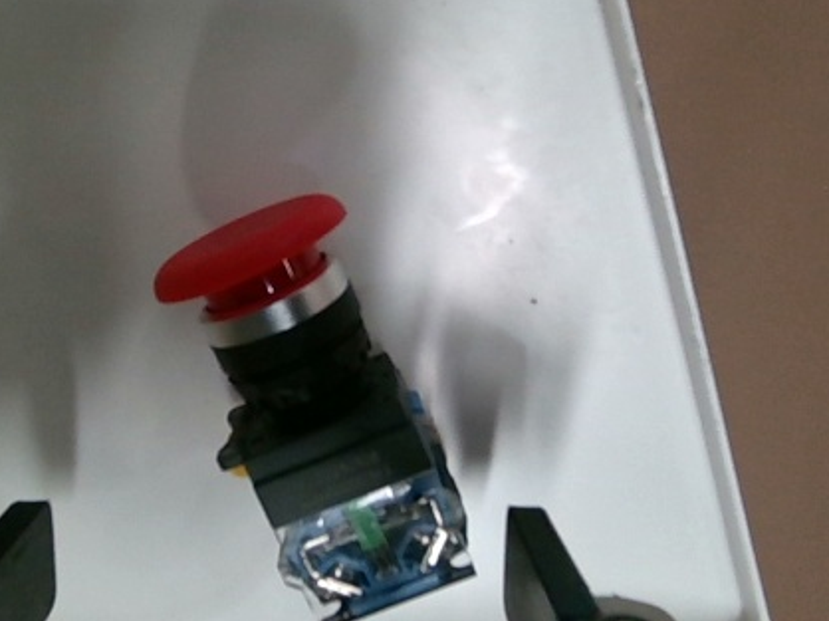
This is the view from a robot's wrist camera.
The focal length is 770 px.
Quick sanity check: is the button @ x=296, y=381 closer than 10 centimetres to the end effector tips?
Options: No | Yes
Yes
